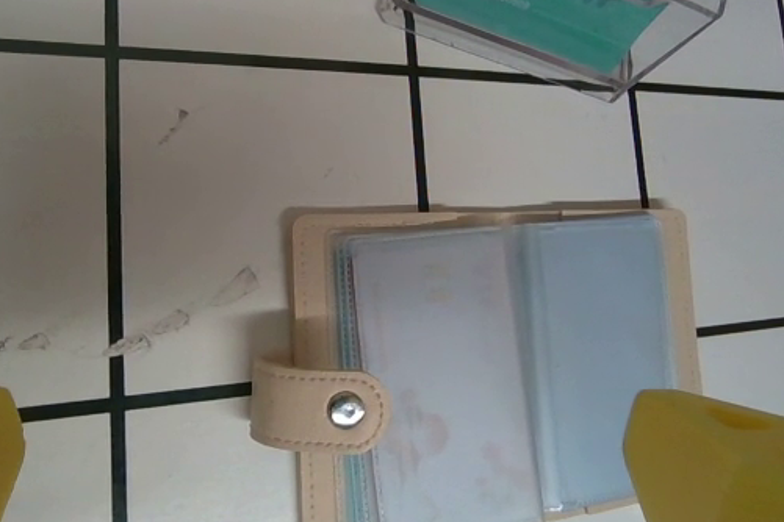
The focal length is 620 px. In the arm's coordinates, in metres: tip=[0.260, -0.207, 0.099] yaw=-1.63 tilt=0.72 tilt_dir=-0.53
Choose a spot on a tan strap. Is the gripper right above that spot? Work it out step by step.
Tan strap: pixel (291, 399)
Where the gripper would land: (204, 360)
Gap right in the image ≈ 0.019 m
Gap up in the image ≈ -0.008 m
Image right, in the arm's axes = (cos(yaw), sin(yaw)) = (cos(-1.63), sin(-1.63)) = (-0.059, -0.998)
Image up, in the arm's axes = (-sin(yaw), cos(yaw)) = (0.998, -0.059)
Move = gap right · image right + gap up · image up = 0.019 · (-0.059, -0.998) + (-0.008) · (0.998, -0.059) = (-0.009, -0.018) m
New position = tip + move = (0.260, -0.207) + (-0.009, -0.018) = (0.251, -0.225) m
Distance to move = √((-0.009)² + (-0.018)²) = 0.02012 m
Lined up (within 0.02 m)? 0.02012 ≥ 0.02, so no
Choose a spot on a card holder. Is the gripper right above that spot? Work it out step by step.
Card holder: pixel (459, 419)
Where the gripper would land: (204, 360)
Gap right in the image ≈ 0.079 m
Gap up in the image ≈ -0.020 m
Image right, in the arm's axes = (cos(yaw), sin(yaw)) = (cos(-1.63), sin(-1.63)) = (-0.059, -0.998)
Image up, in the arm's axes = (-sin(yaw), cos(yaw)) = (0.998, -0.059)
Move = gap right · image right + gap up · image up = 0.079 · (-0.059, -0.998) + (-0.020) · (0.998, -0.059) = (-0.025, -0.078) m
New position = tip + move = (0.260, -0.207) + (-0.025, -0.078) = (0.235, -0.285) m
Distance to move = √((-0.025)² + (-0.078)²) = 0.082 m
Lined up (within 0.02 m)? 0.082 ≥ 0.02, so no
